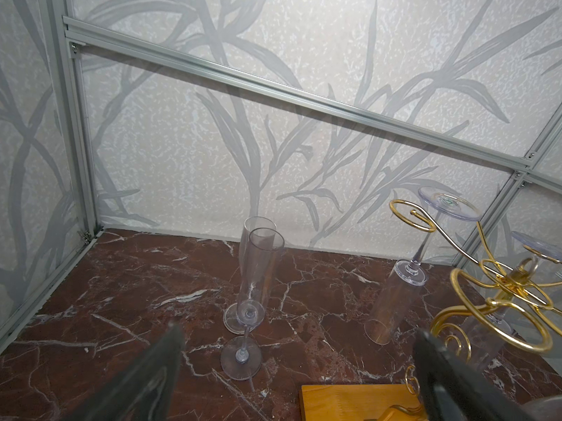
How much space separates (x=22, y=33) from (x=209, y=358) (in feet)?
1.869

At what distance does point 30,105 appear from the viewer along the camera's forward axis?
1.404 ft

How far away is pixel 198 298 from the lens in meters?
0.500

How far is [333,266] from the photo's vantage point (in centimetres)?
68.3

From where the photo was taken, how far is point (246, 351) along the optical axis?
42.5 centimetres

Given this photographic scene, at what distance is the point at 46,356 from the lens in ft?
1.199

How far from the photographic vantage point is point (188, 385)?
14.59 inches

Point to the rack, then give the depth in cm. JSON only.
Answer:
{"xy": [507, 288], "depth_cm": 18.7}

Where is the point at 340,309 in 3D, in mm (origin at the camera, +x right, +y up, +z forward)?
(145, -221, 557)

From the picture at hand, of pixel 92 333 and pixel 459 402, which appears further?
pixel 92 333

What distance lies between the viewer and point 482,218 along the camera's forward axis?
0.802 m

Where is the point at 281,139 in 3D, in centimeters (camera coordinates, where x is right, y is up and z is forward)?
(0.4, 16.7, 60.0)

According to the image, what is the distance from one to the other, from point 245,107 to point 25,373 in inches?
21.55

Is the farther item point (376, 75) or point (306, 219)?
point (306, 219)

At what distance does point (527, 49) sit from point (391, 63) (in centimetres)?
36.5

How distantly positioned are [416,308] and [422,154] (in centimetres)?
40.7

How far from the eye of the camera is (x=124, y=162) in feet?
1.903
